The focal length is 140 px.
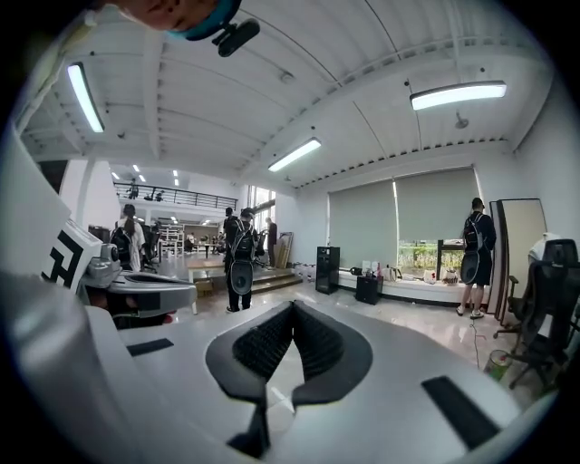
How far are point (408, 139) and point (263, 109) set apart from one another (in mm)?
2475

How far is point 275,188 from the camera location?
4022mm

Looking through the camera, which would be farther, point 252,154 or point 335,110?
point 252,154

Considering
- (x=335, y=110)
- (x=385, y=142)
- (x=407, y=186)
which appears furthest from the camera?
(x=407, y=186)

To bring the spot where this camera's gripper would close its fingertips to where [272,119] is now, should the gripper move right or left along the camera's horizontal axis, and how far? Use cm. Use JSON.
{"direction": "left", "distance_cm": 33.1}

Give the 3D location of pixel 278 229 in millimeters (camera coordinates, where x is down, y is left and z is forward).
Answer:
(-221, 622, 5233)

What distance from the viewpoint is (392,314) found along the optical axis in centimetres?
178.9

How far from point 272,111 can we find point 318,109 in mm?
642

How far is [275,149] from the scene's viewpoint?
7.971ft

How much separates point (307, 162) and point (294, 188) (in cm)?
163.2

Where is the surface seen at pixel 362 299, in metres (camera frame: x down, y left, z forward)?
(1.268, -1.329, 2.415)

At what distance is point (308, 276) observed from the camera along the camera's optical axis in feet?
12.51

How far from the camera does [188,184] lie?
5849mm

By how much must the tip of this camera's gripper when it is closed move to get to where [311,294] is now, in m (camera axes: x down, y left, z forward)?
(1.281, -0.381, 2.861)

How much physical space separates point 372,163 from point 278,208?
3661 millimetres

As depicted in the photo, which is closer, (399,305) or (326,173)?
(399,305)

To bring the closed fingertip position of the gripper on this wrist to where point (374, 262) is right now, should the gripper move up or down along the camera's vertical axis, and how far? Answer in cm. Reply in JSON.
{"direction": "down", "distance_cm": 49.5}

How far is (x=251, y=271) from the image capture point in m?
1.94

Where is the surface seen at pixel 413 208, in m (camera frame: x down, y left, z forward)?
(-0.553, -2.458, 2.288)

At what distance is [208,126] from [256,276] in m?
3.38

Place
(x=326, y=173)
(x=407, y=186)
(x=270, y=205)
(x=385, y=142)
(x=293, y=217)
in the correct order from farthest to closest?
(x=270, y=205), (x=293, y=217), (x=326, y=173), (x=407, y=186), (x=385, y=142)

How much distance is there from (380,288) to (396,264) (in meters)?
0.67

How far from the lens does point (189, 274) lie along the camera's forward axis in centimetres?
170.7

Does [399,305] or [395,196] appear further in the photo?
[395,196]

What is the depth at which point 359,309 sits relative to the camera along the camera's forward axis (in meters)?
2.14

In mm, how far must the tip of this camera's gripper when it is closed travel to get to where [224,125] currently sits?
2649

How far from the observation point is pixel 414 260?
225.8cm
